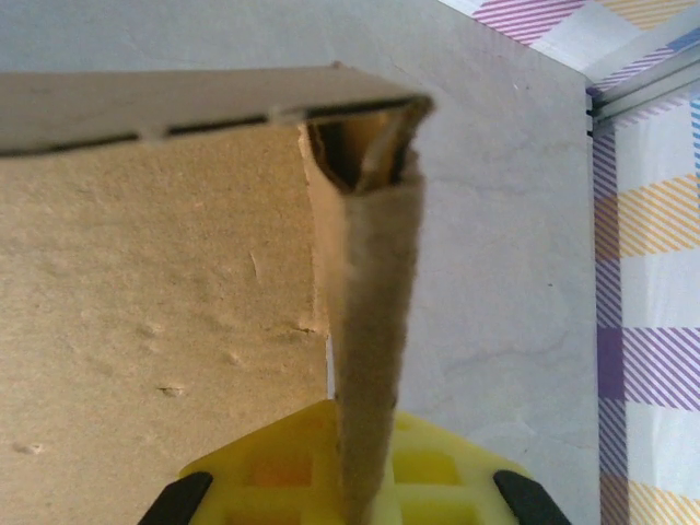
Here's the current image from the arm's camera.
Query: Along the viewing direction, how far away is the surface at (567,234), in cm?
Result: Approximately 48.0 centimeters.
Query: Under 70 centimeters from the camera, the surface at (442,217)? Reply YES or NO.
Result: YES
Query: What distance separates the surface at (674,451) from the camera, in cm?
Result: 46.0 centimeters from the camera.
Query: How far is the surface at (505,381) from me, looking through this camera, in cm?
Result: Somewhere near 41.1 centimeters.
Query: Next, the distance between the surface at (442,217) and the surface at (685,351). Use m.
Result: I'd say 0.320 meters.
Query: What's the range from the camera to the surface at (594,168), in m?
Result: Looks like 0.543 meters.
